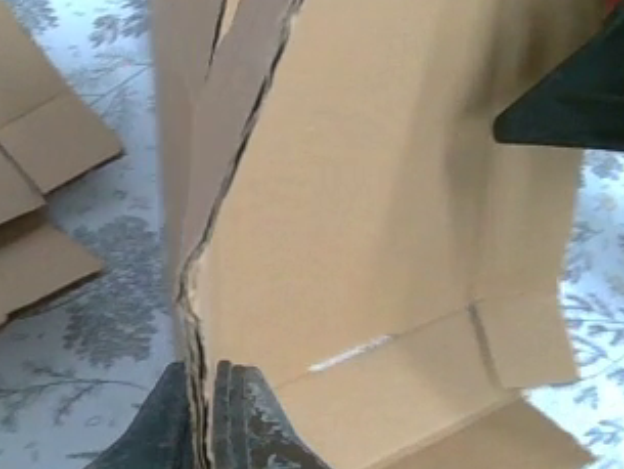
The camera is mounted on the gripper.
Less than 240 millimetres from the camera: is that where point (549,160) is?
No
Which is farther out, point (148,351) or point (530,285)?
Point (530,285)
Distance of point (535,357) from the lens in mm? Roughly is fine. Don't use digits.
Five hundred forty-two millimetres
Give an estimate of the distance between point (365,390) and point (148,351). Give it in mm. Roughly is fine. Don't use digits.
One hundred twenty-three millimetres
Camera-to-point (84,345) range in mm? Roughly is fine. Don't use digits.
Four hundred fifty-three millimetres
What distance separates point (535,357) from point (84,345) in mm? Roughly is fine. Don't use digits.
Two hundred sixty-nine millimetres
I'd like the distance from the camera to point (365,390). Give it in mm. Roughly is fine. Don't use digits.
Four hundred ninety-three millimetres
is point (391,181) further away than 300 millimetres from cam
Yes
